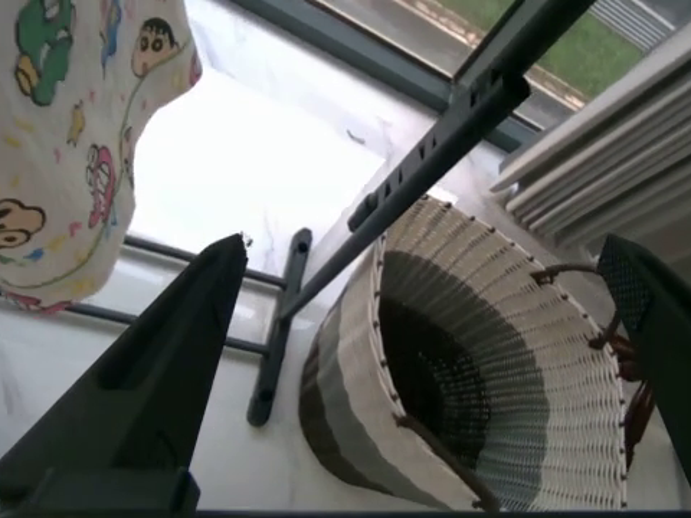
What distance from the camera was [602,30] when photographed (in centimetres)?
101.5

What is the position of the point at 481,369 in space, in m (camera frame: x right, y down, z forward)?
(0.266, 0.215, 0.892)

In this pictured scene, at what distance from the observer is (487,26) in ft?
3.659

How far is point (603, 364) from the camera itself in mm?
681

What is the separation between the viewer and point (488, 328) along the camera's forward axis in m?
0.831

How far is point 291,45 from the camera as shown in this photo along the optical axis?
3.758 feet

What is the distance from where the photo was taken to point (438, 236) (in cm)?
73.1

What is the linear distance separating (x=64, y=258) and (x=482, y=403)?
79.8 centimetres

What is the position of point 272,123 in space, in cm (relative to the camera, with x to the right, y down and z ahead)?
(-15.9, -30.3, 105.5)

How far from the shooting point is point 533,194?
1.188 metres

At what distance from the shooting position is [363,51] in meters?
1.172

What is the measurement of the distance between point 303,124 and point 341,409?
0.671 meters

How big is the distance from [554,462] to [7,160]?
78.5cm

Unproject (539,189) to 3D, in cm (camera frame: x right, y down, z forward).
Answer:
(50.2, -18.1, 117.1)

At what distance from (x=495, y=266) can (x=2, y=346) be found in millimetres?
788

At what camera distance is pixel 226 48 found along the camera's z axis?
106.8 cm

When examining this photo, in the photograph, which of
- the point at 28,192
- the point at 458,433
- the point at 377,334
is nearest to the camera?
the point at 28,192

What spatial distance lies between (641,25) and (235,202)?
37.97 inches

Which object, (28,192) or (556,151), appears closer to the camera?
(28,192)

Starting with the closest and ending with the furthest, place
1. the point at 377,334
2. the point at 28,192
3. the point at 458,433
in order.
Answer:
the point at 28,192
the point at 377,334
the point at 458,433

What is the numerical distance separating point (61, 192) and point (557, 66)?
1.193 meters

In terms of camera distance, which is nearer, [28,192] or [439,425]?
[28,192]
